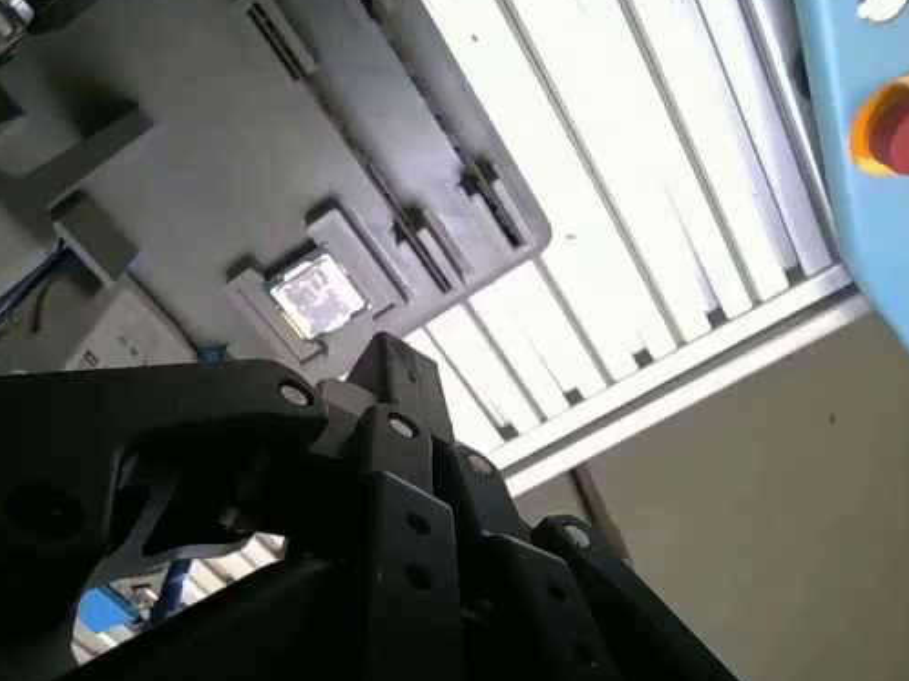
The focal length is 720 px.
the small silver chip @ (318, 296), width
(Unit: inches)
The small silver chip @ (318, 296) has a width of 1.3 in.
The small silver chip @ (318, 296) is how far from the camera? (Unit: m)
Along the camera's viewing axis, the small silver chip @ (318, 296) is 0.329 m out.
